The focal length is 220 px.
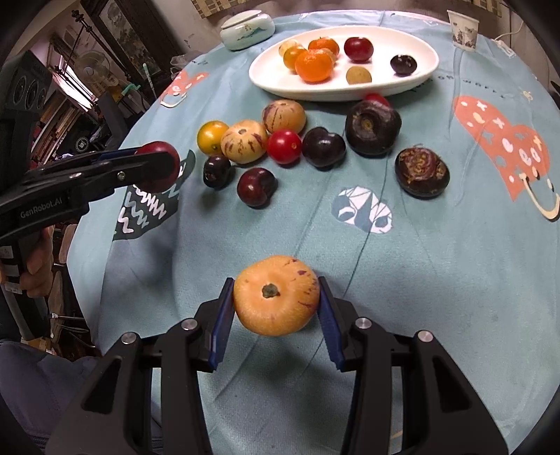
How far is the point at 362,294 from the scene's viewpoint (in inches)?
4.81

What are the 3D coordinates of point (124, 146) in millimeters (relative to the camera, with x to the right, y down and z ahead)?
(-325, -175, 346)

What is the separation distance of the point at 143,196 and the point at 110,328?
175mm

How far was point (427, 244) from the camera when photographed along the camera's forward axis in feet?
0.388

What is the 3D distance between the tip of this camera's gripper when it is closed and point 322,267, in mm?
32

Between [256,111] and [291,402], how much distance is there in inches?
11.30

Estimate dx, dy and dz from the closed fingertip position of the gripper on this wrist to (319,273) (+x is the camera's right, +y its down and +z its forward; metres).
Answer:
(0.026, -0.008, 0.008)

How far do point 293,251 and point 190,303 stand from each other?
0.092 m

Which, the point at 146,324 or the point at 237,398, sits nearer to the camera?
the point at 237,398

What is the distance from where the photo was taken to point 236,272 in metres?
0.155

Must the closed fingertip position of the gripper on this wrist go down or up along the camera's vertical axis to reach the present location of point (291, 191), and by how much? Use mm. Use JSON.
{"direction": "up", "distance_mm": 66}

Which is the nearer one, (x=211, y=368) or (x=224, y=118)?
(x=211, y=368)

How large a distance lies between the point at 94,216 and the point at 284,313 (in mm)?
406

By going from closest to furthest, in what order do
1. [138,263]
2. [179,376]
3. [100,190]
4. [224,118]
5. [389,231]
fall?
[179,376], [100,190], [389,231], [138,263], [224,118]

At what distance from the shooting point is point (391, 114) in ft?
0.416

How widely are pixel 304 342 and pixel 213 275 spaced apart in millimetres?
85

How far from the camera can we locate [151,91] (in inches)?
49.16

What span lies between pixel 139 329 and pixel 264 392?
0.444 ft

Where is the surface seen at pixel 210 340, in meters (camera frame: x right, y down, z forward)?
(-0.024, 0.040, 0.068)

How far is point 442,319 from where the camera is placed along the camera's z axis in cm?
9.6

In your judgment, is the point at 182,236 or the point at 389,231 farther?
the point at 182,236

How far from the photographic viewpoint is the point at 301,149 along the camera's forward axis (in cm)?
16.8

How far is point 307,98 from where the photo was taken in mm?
182

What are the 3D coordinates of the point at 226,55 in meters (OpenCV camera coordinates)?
(-0.124, -0.423, 0.387)

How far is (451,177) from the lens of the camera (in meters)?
0.126

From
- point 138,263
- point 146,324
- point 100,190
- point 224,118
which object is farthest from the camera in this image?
point 224,118

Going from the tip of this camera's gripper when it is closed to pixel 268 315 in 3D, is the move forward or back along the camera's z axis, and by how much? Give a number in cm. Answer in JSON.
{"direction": "back", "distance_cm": 3.5}
